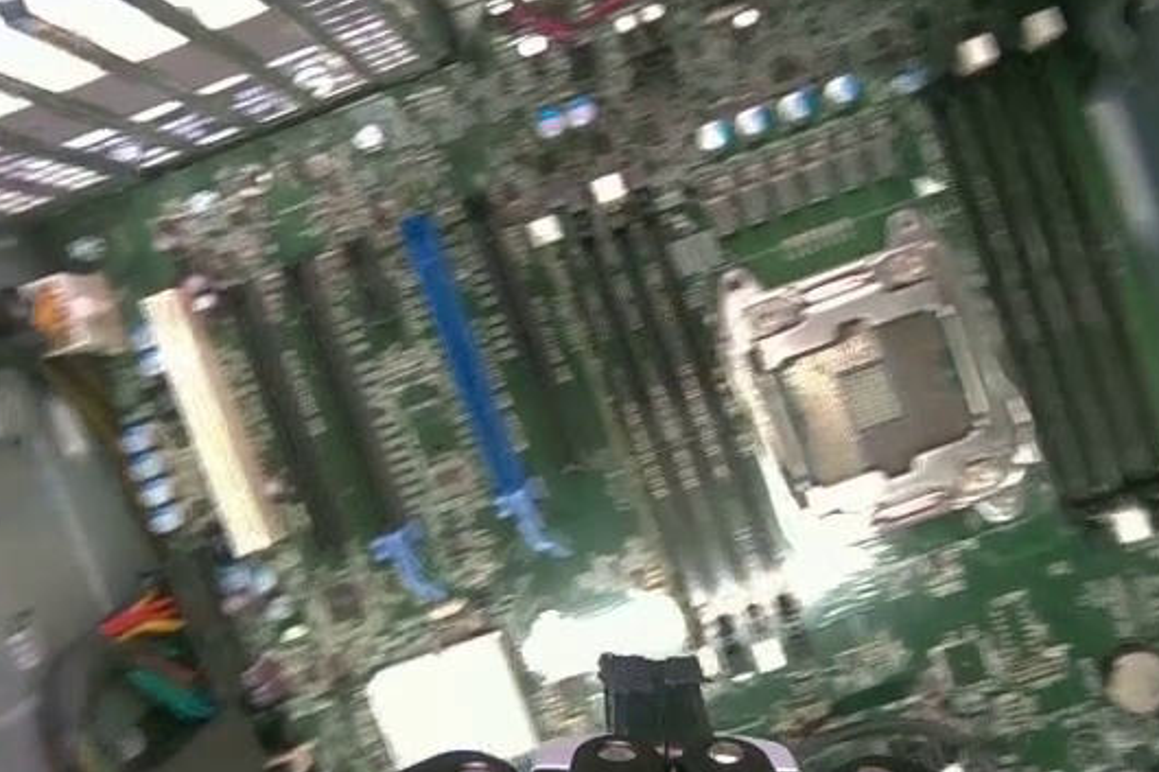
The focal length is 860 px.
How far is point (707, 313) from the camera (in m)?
0.270
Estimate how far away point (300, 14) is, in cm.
20.3
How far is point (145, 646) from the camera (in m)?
0.247
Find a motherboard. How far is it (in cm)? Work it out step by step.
Pixel: (711, 322)
Edges: (173, 553), (1127, 242)
Size in the image = √((1127 − 173)² + (553 − 242)²) = 1003 px
True size ≈ 31.9 cm
Distance from the camera = focal length × true size ÷ size in the image = 860 × 31.9 ÷ 1003 = 27.4 cm
